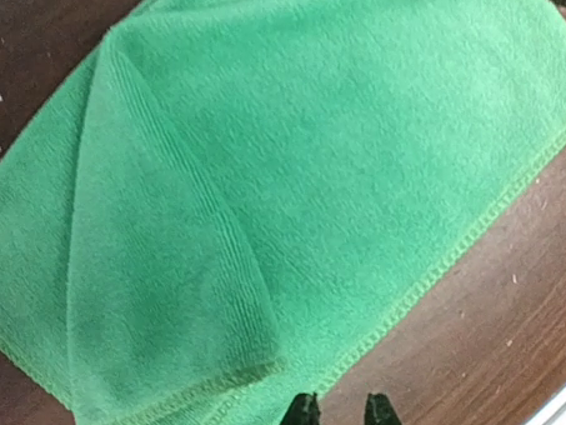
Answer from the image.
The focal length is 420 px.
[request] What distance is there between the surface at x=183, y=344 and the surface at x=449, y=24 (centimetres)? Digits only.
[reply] 15.3
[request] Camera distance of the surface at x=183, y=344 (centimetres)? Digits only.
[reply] 13.5
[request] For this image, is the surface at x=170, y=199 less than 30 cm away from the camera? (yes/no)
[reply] yes
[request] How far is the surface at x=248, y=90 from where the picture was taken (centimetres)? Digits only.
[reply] 14.1
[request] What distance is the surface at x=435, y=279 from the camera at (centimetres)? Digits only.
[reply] 15.4
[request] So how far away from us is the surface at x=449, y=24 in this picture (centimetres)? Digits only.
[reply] 14.4
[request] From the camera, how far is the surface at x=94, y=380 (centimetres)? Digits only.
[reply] 13.7
